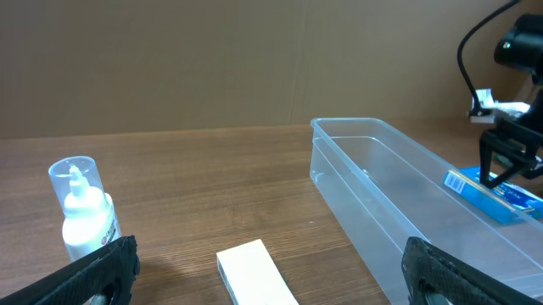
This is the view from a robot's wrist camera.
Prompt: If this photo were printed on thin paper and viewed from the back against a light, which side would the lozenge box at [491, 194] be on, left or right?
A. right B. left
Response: B

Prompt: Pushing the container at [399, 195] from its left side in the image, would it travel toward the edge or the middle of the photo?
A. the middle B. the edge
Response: B

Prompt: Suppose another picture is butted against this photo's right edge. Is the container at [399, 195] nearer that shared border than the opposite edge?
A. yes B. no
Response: A

